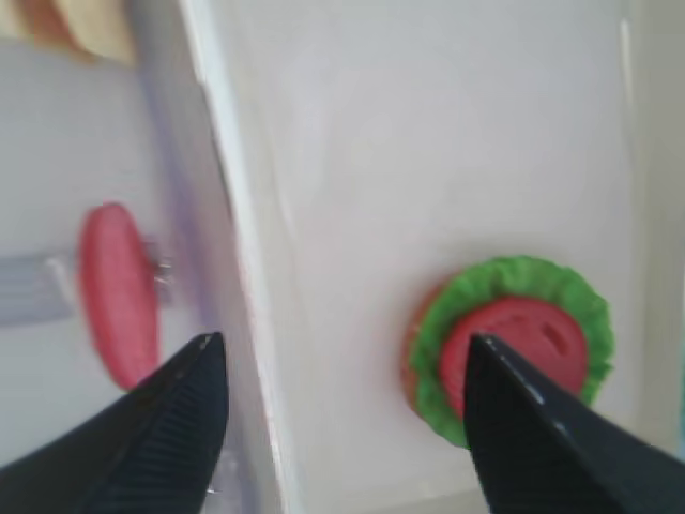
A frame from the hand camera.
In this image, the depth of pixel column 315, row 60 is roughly 25.9 cm.
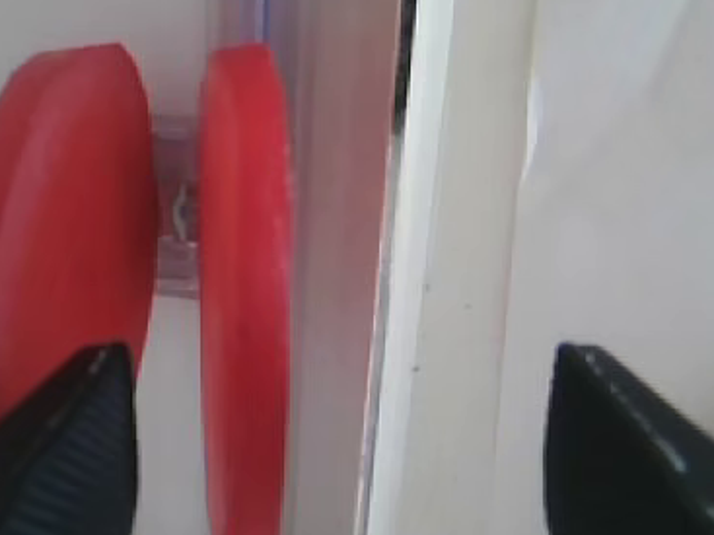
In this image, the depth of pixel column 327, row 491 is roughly 22.7 cm.
